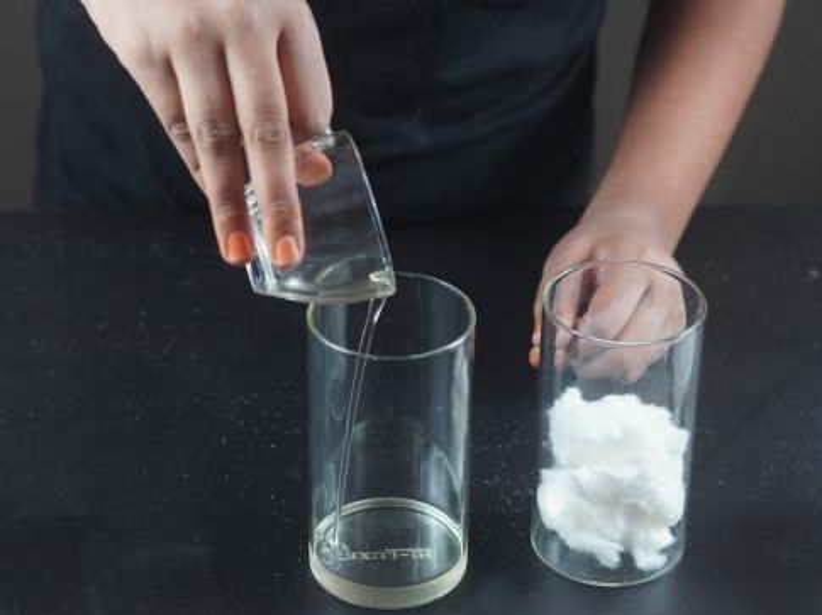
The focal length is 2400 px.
Question: Held next to each other, which is bigger, the tall glass cylinder located at [388, 443] or the glass rim located at [407, 356]?
Answer: the tall glass cylinder

Question: How long is the glass jar base located at [388, 554] physically?
Answer: about 69 millimetres

Question: Across, is the tall glass cylinder located at [388, 443] bigger than 200 millimetres? Return a boolean.
Answer: false

